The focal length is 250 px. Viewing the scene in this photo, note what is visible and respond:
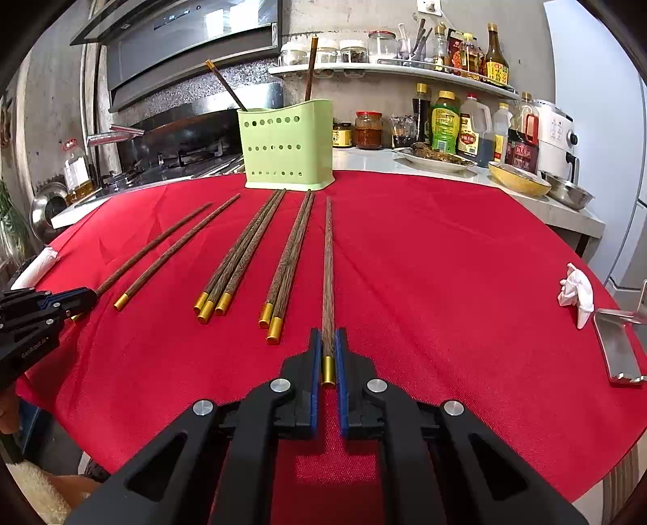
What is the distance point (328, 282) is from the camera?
0.573 ft

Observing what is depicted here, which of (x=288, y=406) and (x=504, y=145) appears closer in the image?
(x=288, y=406)

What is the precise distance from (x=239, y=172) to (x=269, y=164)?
19.4 centimetres

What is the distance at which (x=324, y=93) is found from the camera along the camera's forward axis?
2.263 ft

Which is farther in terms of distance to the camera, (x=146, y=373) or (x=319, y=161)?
(x=319, y=161)

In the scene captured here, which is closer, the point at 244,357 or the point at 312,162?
the point at 244,357

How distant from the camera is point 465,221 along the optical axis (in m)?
0.26

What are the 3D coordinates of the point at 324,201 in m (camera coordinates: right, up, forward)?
(-0.003, 0.096, 0.309)

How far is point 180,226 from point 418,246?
0.902ft

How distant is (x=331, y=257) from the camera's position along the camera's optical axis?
0.663 ft

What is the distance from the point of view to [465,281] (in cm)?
17.6

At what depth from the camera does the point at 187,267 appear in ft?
0.65

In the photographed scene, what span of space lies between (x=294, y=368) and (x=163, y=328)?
0.375 ft

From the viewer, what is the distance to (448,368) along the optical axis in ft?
0.38

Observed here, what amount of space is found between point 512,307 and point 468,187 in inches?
12.74

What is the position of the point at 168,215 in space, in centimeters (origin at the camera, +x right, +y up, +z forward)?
(-23.5, 9.0, 31.0)

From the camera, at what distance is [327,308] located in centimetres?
15.2
